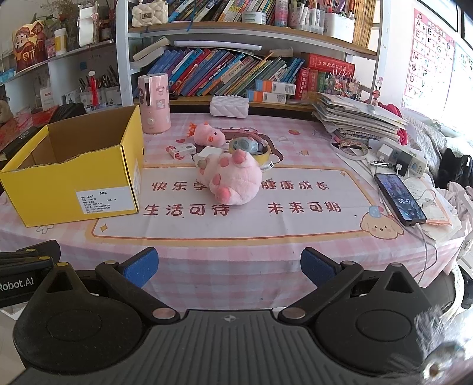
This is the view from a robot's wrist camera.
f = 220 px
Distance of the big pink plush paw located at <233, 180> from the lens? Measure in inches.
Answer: The distance between the lens and the big pink plush paw located at <233, 180> is 12.3 in.
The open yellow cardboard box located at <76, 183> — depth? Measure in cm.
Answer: The camera is separated from the open yellow cardboard box located at <76, 183> by 26.2 cm.
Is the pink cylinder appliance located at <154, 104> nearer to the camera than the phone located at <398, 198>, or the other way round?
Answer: Between the phone located at <398, 198> and the pink cylinder appliance located at <154, 104>, the lens is nearest to the phone.
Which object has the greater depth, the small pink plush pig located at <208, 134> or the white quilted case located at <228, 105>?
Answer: Between the small pink plush pig located at <208, 134> and the white quilted case located at <228, 105>, the greater distance from the camera belongs to the white quilted case.
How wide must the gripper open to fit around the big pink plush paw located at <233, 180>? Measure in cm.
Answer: A gripper closing on the big pink plush paw located at <233, 180> needs an opening of about 10.3 cm.
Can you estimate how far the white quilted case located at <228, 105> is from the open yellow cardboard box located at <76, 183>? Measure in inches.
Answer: The segment joining the open yellow cardboard box located at <76, 183> and the white quilted case located at <228, 105> has a length of 20.3 in.
